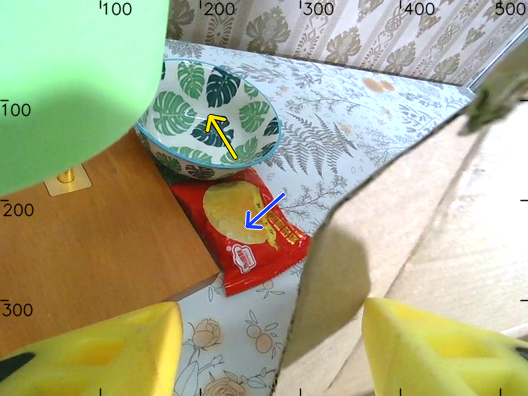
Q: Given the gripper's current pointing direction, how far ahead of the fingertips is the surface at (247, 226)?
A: 135 mm.
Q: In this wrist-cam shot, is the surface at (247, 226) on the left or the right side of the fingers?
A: Left.
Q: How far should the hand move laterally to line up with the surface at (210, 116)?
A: 56 mm left.
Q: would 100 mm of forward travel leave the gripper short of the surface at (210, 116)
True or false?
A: True.
